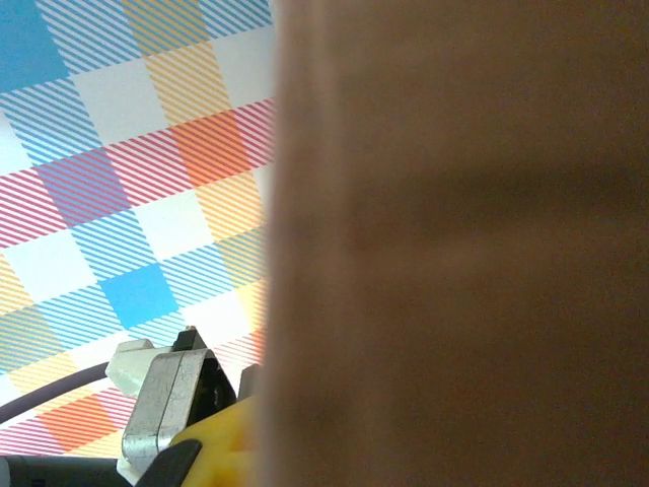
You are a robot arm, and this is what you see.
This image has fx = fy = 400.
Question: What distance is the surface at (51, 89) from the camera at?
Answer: That's 48.2 centimetres.

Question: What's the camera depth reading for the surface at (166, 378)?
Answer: I'd say 15.4 centimetres.

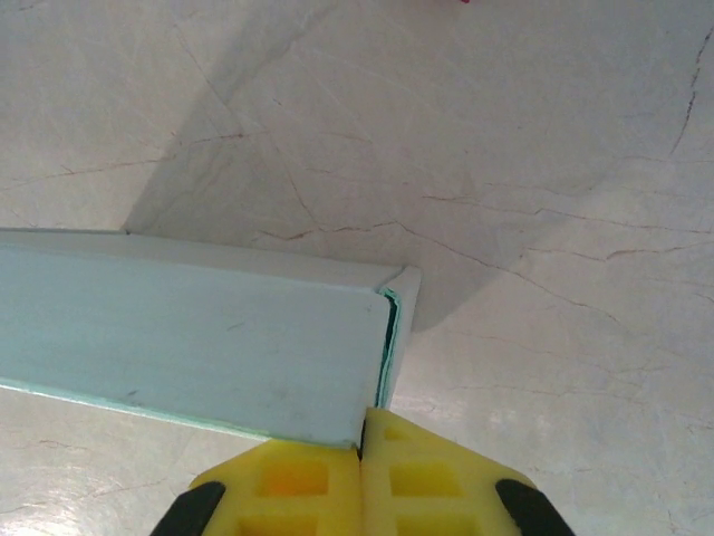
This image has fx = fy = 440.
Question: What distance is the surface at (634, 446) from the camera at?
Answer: That's 19.6 centimetres.

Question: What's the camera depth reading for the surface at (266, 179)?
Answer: I'd say 20.6 centimetres.

